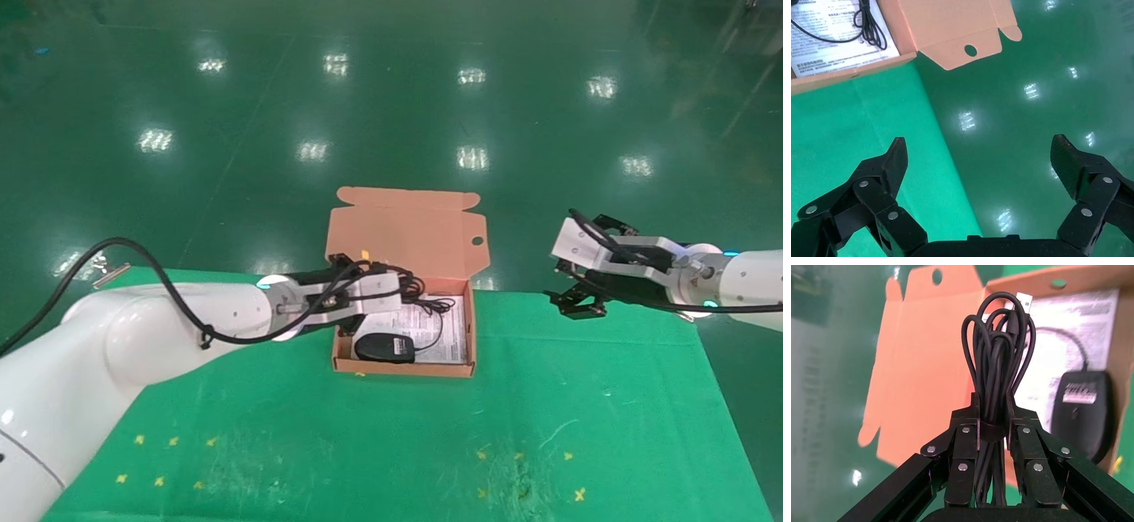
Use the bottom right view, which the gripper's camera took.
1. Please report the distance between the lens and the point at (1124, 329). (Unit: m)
About 0.230 m.
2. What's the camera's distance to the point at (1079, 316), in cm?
I'd say 26.1 cm.
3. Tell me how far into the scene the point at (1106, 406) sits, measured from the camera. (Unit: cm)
Looks like 22.3 cm.
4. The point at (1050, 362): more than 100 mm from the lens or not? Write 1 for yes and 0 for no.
1
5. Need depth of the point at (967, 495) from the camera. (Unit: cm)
I'd say 8.2 cm.
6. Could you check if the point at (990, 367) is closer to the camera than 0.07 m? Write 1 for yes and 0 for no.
0
